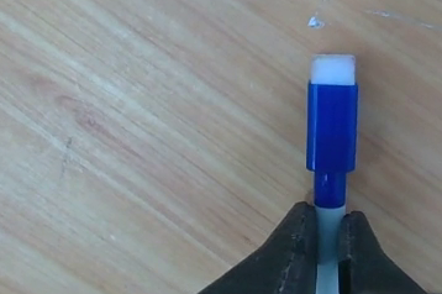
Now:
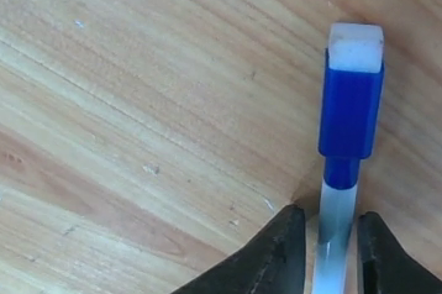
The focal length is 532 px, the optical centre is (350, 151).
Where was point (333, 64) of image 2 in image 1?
moved
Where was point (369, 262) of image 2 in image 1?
on the gripper
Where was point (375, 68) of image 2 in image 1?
moved
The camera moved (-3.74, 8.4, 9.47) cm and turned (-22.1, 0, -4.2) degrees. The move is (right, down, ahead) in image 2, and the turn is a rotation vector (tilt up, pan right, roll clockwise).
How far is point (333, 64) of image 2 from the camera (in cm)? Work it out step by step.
In image 1: it moved, so can't triangulate
Depth by eye ≈ 11.3 cm
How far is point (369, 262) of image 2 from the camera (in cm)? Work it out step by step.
In image 1: it moves with the camera, so can't triangulate
Depth by eye ≈ 10.2 cm
